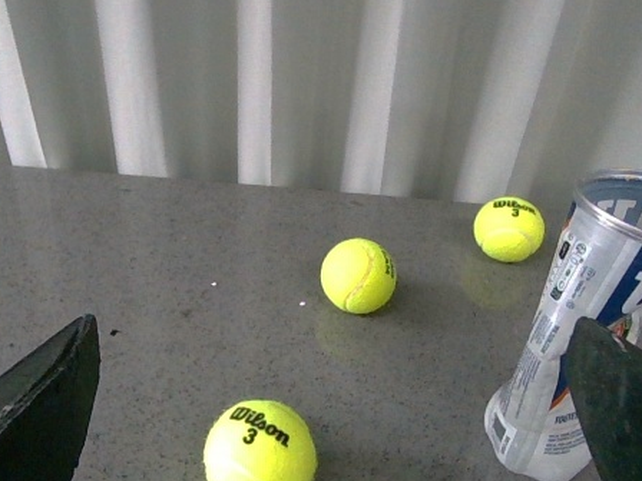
How far does the spot at pixel (254, 424) lie from the point of view of this shot (inches)? Format: JSON Answer: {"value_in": 13.3}
What distance is there between the spot at pixel (370, 110) and the spot at pixel (212, 211) (inches)? Format: JSON Answer: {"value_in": 8.5}
Based on this photo, what's the distance between the spot at pixel (254, 424) and the spot at pixel (383, 352) (inches)? Format: JSON Answer: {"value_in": 7.0}
Which has more distance from the camera: the spot at pixel (383, 352) or the spot at pixel (13, 458)? Format: JSON Answer: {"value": "spot at pixel (383, 352)"}
How far would I have to move to get from the spot at pixel (148, 334) to the spot at pixel (13, 458) in a straight line (inches)? Format: JSON Answer: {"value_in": 16.7}
The spot at pixel (281, 378) is how far from the camera (inches)? Format: JSON Answer: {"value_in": 17.9}
The spot at pixel (370, 110) — depth (inches)? Format: JSON Answer: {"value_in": 26.1}
Which of the spot at pixel (148, 334) and the spot at pixel (212, 211) is at the greater distance from the camera? Format: JSON Answer: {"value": "spot at pixel (212, 211)"}
